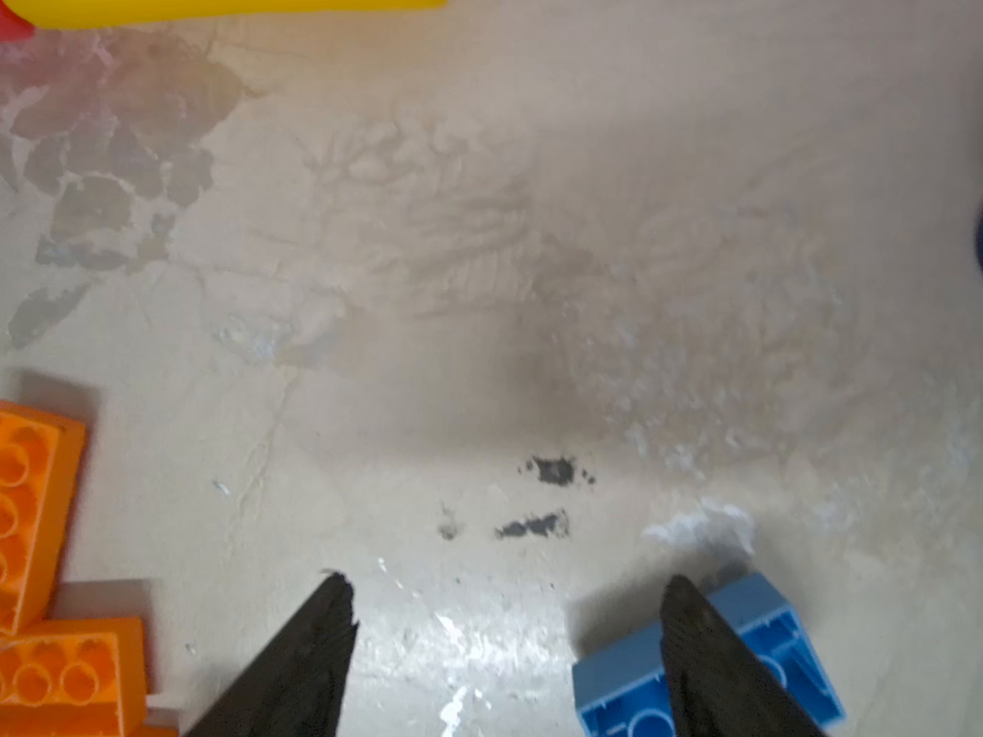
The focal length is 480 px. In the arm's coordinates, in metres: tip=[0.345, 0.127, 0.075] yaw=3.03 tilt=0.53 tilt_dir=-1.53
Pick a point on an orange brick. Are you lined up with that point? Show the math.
Orange brick: at (18, 446)
Spot straight below the gripper: (518, 522)
Offset right in the picture ~ -0.159 m
Offset up in the picture ~ 0.023 m
Picture right, in the arm's axes = (cos(yaw), sin(yaw)) = (cos(3.03), sin(3.03)) = (-0.994, 0.111)
Picture up, in the arm's axes = (-sin(yaw), cos(yaw)) = (-0.111, -0.994)
Move = offset right * picture right + offset up * picture up = -0.159 * (-0.994, 0.111) + 0.023 * (-0.111, -0.994) = (0.155, -0.041) m
Target = tip + move = (0.345, 0.127) + (0.155, -0.041) = (0.500, 0.086) m
Distance to move = sqrt(0.155**2 + (-0.041)**2) = 0.160 m
Lined up (within 0.02 m)? 0.160 >= 0.02, so no
